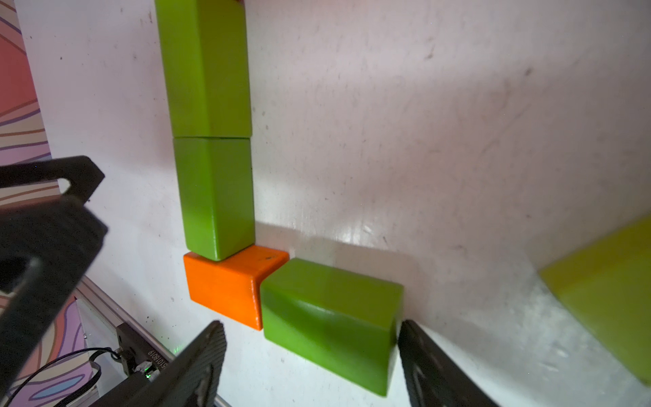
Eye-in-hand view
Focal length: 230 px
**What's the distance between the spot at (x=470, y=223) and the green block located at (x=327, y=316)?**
About 6.6 centimeters, straight-line.

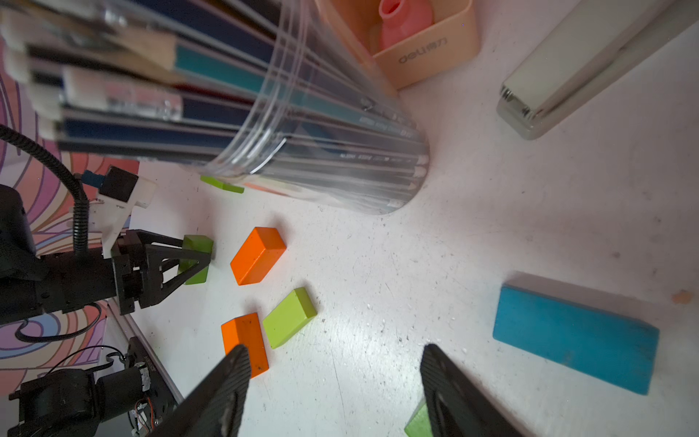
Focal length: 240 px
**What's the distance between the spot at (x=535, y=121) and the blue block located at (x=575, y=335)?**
About 11.0 centimeters, straight-line.

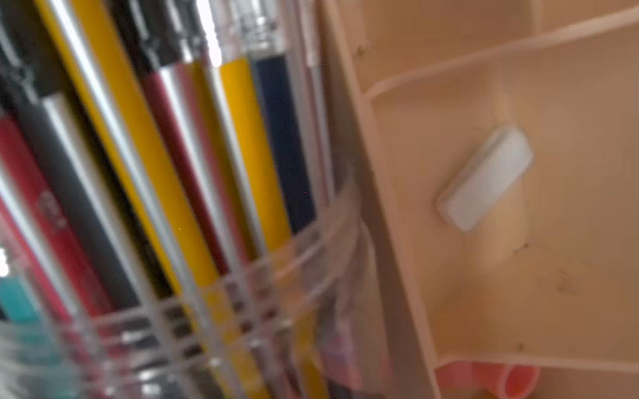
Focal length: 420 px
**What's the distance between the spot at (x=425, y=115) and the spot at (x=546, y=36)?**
About 4.2 centimeters, straight-line.

